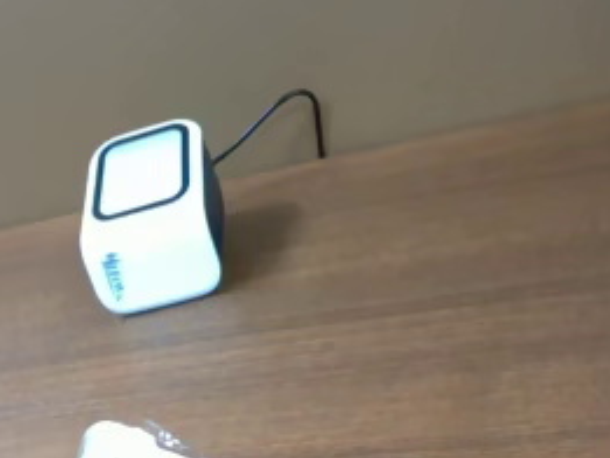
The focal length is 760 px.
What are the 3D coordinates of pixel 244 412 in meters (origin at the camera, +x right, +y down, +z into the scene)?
(-0.032, 0.095, 0.399)

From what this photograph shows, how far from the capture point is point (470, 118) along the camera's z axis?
61.5cm

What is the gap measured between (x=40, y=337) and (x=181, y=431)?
175mm

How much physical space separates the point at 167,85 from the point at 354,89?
0.515 feet

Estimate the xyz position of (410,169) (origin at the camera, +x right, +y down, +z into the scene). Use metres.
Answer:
(0.078, -0.046, 0.581)

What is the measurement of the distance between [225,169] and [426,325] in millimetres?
302

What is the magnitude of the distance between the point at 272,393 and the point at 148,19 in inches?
13.40

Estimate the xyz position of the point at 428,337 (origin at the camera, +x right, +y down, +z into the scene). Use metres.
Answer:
(0.064, 0.057, 0.409)

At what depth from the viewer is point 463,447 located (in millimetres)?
340

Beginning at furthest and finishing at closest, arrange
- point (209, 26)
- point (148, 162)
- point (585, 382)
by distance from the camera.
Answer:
point (209, 26) > point (148, 162) > point (585, 382)

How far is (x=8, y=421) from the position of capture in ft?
1.474

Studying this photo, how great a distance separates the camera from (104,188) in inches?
20.64

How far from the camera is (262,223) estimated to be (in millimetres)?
575

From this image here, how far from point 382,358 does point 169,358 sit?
0.133 m

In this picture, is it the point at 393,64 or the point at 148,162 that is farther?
the point at 393,64

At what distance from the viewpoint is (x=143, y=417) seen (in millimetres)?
418

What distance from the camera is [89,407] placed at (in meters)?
0.438

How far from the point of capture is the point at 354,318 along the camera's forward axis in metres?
0.441

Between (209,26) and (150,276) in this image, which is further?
(209,26)

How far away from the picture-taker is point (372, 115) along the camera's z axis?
2.044ft

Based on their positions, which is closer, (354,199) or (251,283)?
(251,283)

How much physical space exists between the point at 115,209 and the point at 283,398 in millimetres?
188

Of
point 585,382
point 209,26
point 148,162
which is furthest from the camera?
point 209,26
